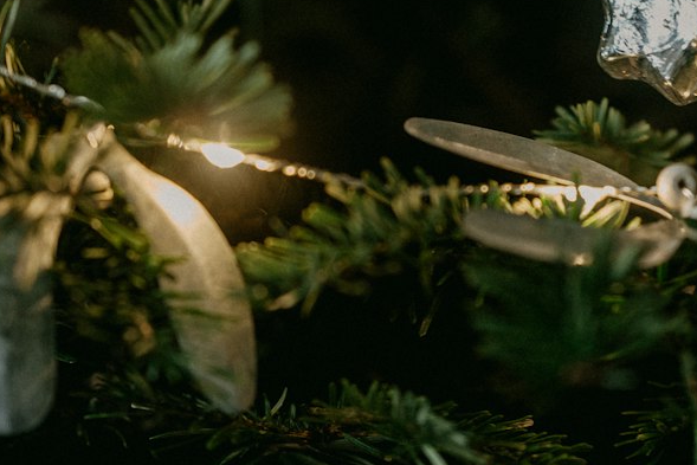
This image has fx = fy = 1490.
grip width for the silver metal leaf ornament at (x=565, y=178) = 26mm
sensor-to-frosted glass ornament at (x=193, y=279) distance = 342mm
the frosted glass ornament at (x=193, y=279) overall length = 69mm
3D dist the frosted glass ornament at (x=193, y=279) to the glass star ornament at (x=675, y=7) = 133mm
the silver metal leaf ornament at (x=565, y=178) estimated length = 70mm
